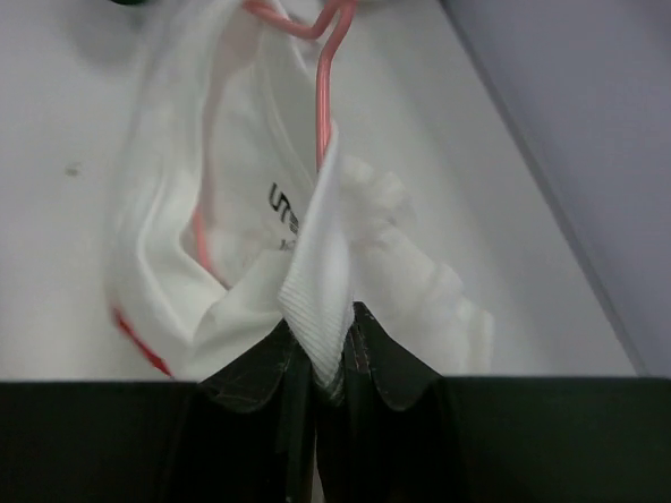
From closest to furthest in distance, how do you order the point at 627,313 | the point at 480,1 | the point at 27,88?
the point at 27,88
the point at 627,313
the point at 480,1

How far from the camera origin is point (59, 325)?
1.388 ft

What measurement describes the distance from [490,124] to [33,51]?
589 mm

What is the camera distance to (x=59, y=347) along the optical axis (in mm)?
417

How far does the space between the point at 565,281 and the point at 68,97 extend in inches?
25.60

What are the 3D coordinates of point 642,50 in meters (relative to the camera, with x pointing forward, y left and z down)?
(0.493, -0.341, -0.223)

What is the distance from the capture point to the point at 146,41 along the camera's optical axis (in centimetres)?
54.1

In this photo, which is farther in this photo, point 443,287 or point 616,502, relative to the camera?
point 443,287

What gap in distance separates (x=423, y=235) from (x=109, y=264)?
357 millimetres

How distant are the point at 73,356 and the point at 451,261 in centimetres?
42.6

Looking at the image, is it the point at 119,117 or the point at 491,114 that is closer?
the point at 119,117

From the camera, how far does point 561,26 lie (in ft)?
1.867

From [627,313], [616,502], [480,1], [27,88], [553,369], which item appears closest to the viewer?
[616,502]

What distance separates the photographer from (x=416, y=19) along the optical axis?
0.667 meters

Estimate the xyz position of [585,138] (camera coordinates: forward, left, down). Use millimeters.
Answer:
(586, -329, -149)

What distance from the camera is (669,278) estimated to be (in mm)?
541

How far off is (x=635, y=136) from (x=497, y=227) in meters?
0.188

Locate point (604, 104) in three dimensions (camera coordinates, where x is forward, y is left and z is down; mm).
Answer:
(549, -333, -181)

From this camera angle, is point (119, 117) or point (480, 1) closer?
point (119, 117)

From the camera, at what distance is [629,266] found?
0.583m

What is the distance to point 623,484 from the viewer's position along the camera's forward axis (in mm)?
29

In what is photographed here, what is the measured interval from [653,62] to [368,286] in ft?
1.304

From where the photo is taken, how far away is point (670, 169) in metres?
0.504
